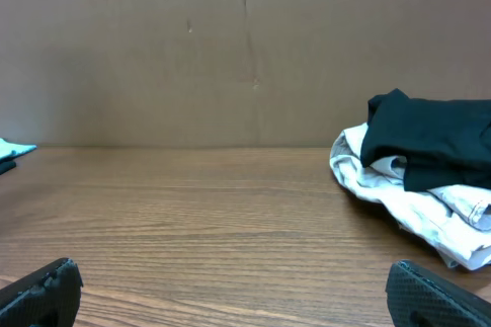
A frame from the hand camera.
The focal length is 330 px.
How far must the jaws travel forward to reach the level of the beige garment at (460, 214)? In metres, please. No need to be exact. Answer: 0.19 metres.
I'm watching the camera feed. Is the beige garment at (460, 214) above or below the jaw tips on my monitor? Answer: Above.
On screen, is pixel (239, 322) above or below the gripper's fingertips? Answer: Below.
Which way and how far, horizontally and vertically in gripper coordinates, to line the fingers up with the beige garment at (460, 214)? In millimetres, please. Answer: 219 millimetres to the right; 110 millimetres down.
